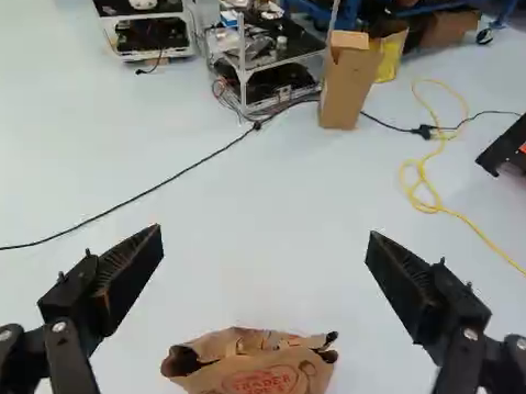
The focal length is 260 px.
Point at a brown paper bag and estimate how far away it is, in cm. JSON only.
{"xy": [237, 369], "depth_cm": 54.1}
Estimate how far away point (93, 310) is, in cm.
11.3
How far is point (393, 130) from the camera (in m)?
1.48
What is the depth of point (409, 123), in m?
1.52
